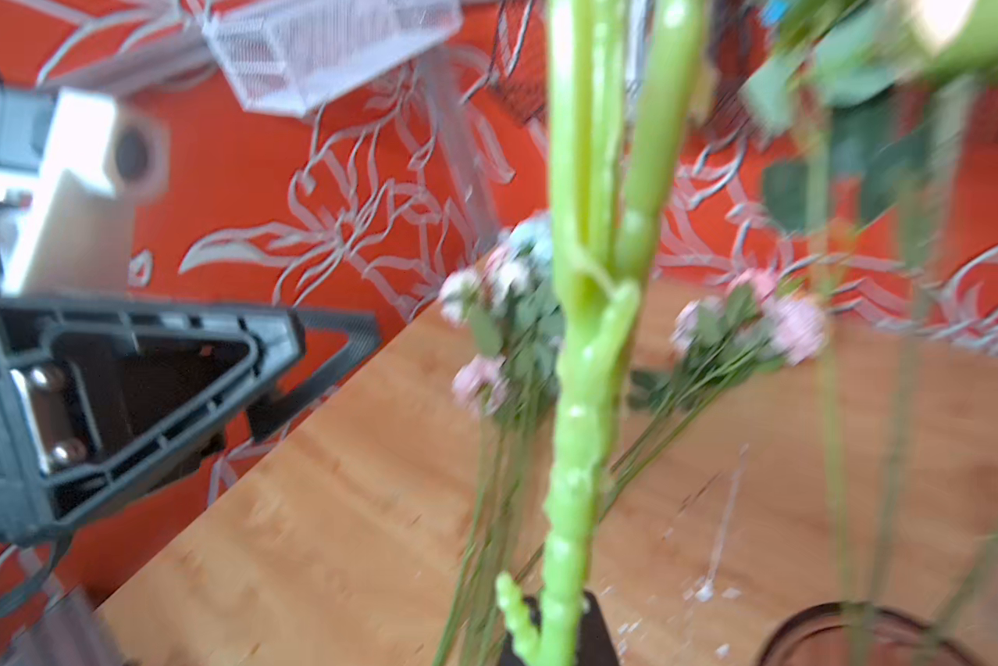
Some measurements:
[INFO] estimated width of the pink bloom at pixel (800, 324): 0.061 meters
[INFO] less depth (the vase at pixel (805, 657) vs the pink bloom at pixel (800, 324)): the vase
[INFO] sensor-to-pink peony at pixel (764, 282) distance: 0.607 meters
